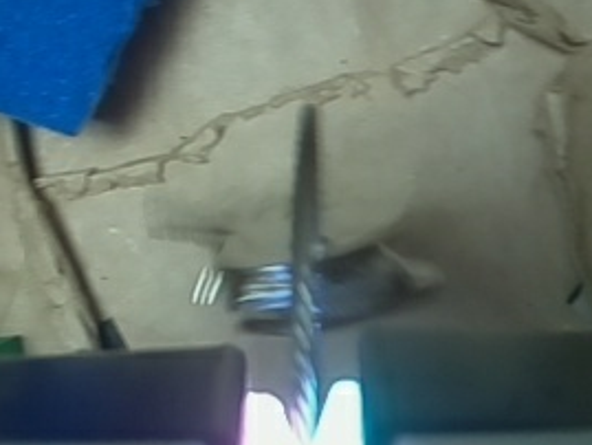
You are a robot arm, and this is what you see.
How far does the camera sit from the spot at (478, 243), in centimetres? Roughly 15.1 centimetres.
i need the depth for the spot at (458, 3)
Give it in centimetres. That's 14.4 centimetres.
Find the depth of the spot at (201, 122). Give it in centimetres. It's roughly 15.1 centimetres from the lens.
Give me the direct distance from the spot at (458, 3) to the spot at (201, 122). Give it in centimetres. About 5.8 centimetres apart.
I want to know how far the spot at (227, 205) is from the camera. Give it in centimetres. I'd estimate 15.3 centimetres.
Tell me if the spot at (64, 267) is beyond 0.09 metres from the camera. Yes
